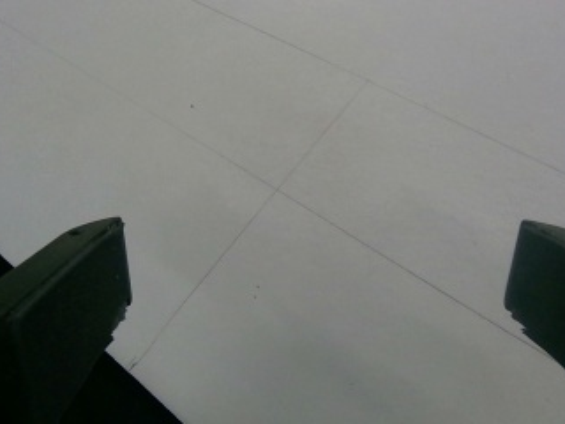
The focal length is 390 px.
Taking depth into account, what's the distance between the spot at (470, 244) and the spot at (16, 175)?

24.5 cm.

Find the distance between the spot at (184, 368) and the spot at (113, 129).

14.2 cm.

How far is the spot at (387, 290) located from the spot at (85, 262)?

13.8 cm.

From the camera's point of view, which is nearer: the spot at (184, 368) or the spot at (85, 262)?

The spot at (85, 262).

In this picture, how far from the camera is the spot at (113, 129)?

22.5 cm.

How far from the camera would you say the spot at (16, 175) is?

21.3 cm.

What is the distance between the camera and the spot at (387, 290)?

17.8 cm.

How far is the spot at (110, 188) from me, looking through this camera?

20.8 cm.

